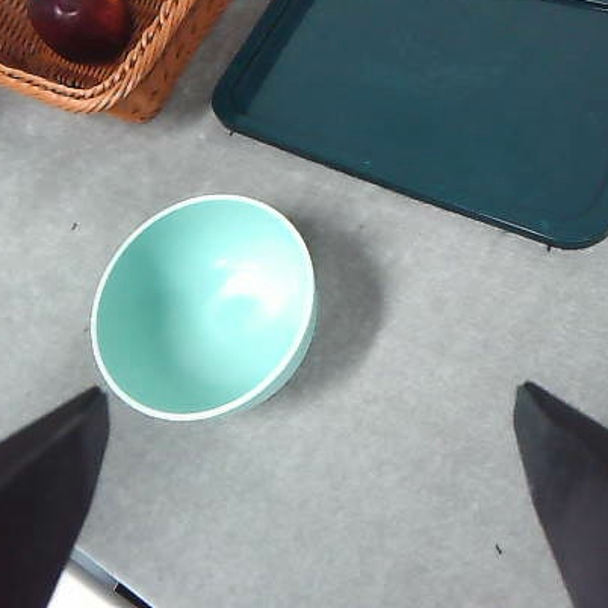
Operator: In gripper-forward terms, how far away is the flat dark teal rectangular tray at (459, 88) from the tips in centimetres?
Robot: 31.5 centimetres
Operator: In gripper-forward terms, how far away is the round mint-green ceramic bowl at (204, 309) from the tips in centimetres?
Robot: 24.8 centimetres
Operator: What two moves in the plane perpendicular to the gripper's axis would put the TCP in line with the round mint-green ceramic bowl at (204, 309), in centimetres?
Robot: Left 6.2 centimetres, then down 10.6 centimetres
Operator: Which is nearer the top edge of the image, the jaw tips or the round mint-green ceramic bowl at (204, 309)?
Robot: The round mint-green ceramic bowl at (204, 309)
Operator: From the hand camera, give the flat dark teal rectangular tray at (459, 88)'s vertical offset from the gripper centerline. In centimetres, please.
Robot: Up 1.0 centimetres
